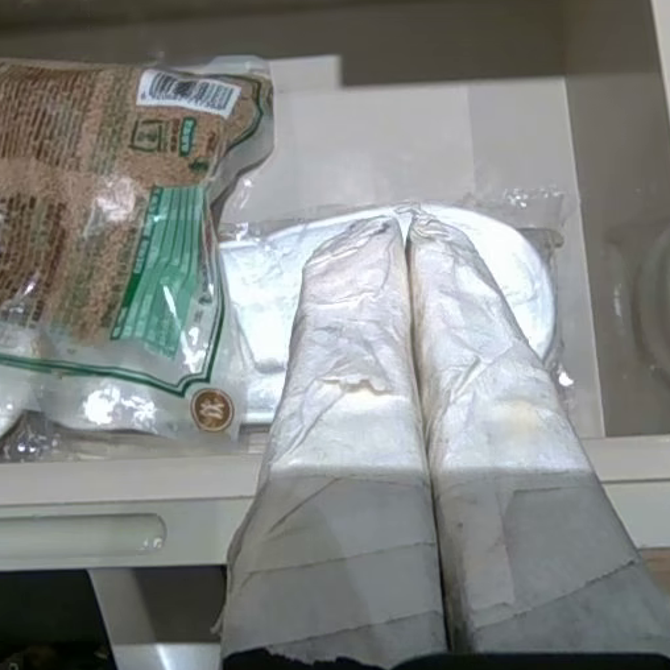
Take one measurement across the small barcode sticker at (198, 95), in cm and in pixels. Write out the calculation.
Real size ~ 5.3 cm
Endpoints: (139, 86), (234, 101)
Size in the image = sqrt((234 - 139)**2 + (101 - 86)**2) = 96 px
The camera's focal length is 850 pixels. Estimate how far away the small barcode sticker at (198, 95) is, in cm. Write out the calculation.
Distance from the camera = focal length * real size / size in the image = 850 * 5.3 / 96 = 46.9 cm
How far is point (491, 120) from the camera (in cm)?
50.0
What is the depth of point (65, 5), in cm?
50.9
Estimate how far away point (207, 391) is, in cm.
42.4
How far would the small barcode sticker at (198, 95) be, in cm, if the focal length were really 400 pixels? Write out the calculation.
Distance from the camera = focal length * real size / size in the image = 400 * 5.3 / 96 = 22.1 cm
